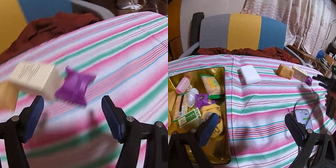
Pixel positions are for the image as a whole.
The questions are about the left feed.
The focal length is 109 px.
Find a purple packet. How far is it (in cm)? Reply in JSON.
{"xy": [74, 88], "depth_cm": 17.0}
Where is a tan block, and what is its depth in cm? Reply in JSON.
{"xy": [1, 97], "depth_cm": 17.7}
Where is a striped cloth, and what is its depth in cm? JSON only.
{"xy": [154, 68], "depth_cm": 17.8}
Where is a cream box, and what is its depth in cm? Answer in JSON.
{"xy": [37, 78], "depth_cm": 17.3}
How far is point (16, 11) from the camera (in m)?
0.660
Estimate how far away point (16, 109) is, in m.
0.197
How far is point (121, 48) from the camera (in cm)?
24.0
